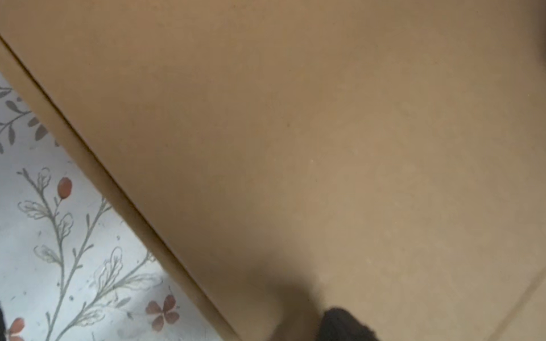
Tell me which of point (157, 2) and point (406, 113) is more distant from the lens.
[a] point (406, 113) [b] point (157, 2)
[a]
